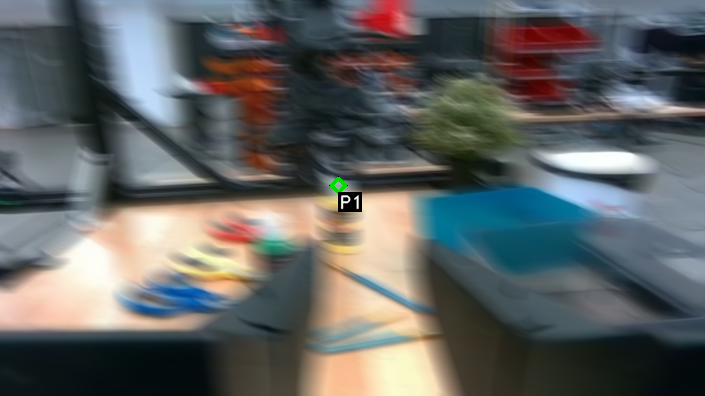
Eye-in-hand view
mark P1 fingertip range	38.9 centimeters
